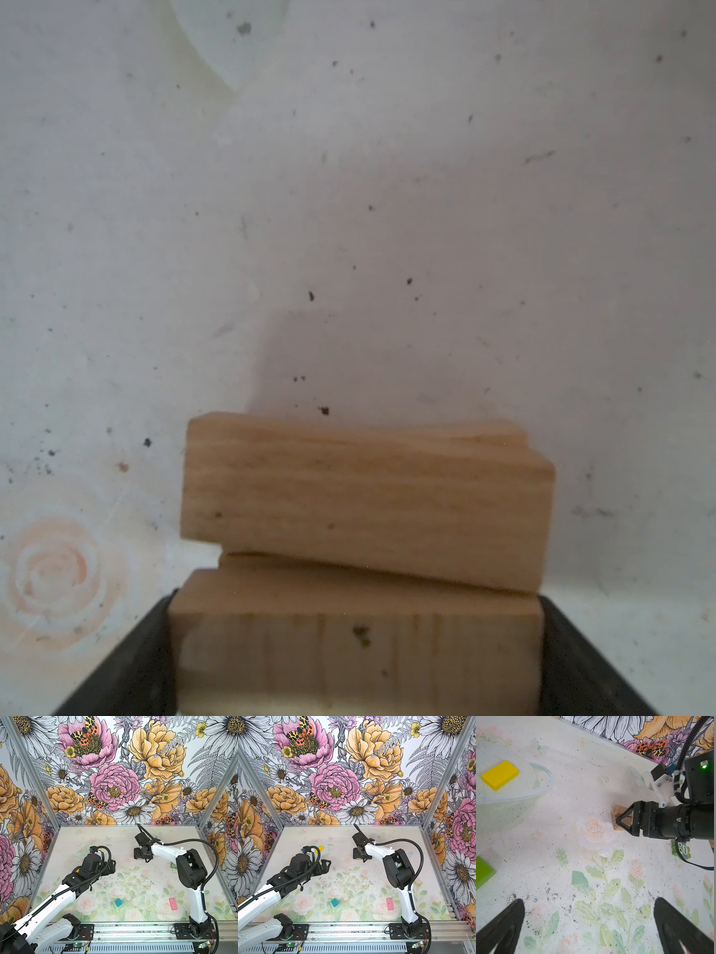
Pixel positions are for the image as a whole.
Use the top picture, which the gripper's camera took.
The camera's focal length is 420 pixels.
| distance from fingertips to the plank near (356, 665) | 12 millimetres |
